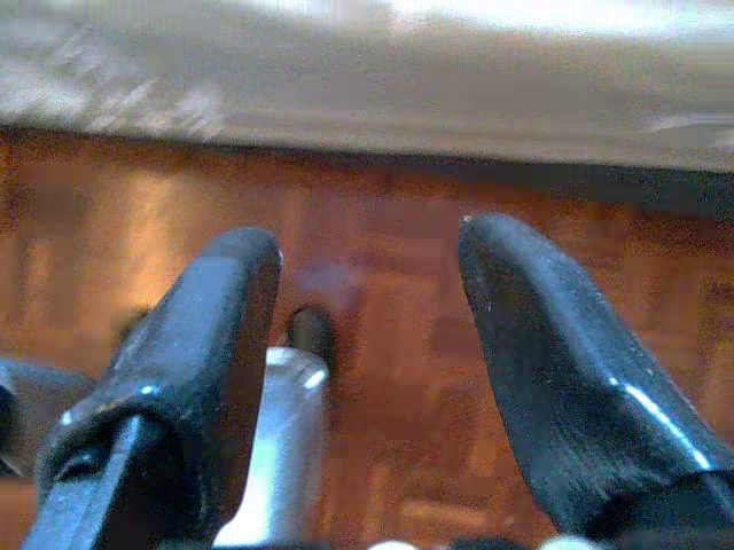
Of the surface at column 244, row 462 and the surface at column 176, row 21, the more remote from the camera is the surface at column 176, row 21.
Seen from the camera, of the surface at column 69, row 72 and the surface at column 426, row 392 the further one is the surface at column 426, row 392.
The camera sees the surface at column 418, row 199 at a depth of 66 centimetres.
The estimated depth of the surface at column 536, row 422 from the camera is 7 centimetres.
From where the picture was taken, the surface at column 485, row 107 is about 34 centimetres away.
